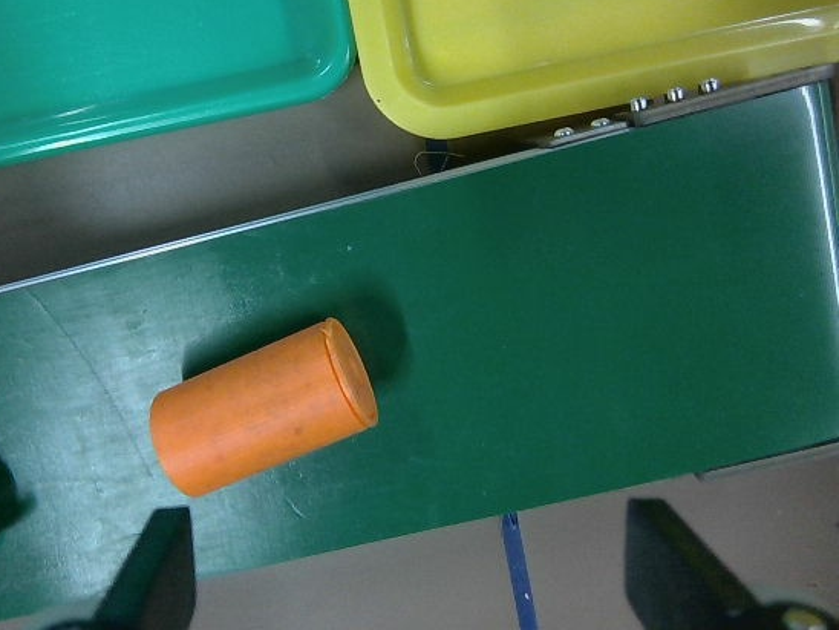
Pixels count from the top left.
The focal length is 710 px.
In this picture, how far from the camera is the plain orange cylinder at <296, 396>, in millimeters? 266 mm.
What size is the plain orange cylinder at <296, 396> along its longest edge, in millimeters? 86 mm.
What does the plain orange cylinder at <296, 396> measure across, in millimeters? 43 mm.
